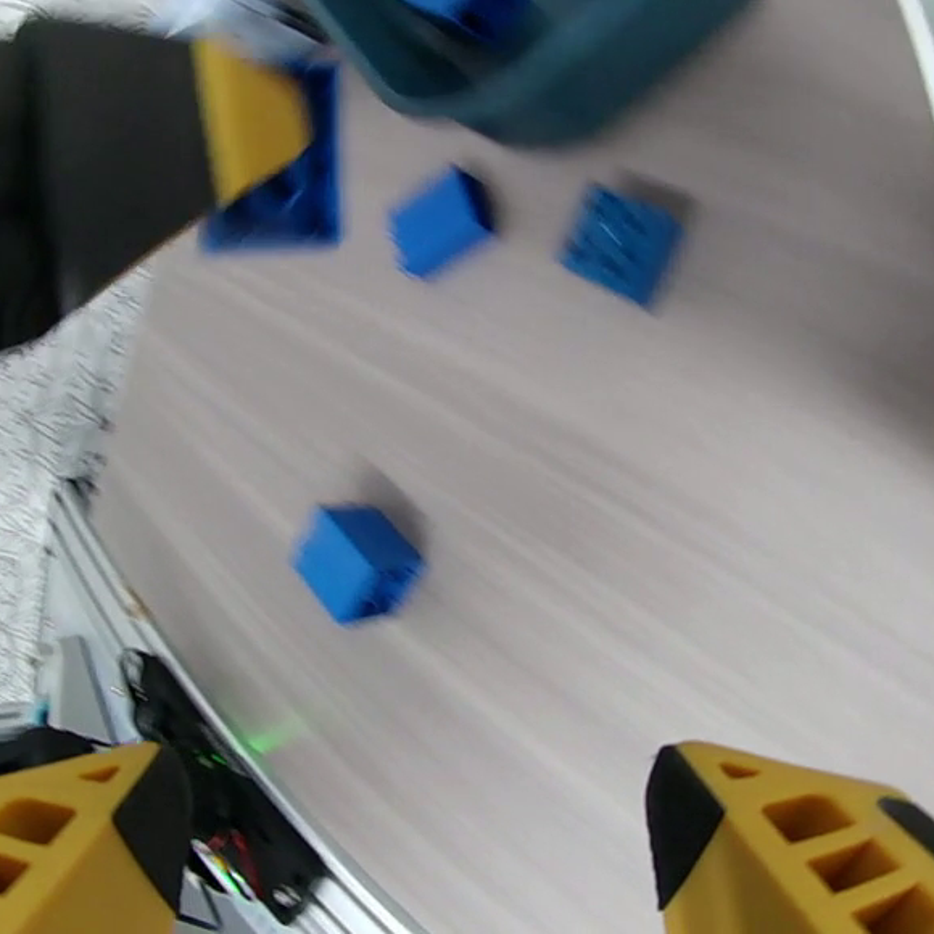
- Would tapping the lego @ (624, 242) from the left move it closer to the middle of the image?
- no
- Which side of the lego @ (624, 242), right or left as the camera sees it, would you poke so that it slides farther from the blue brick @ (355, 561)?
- left
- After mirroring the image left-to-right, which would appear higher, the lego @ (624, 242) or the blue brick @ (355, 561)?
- the lego
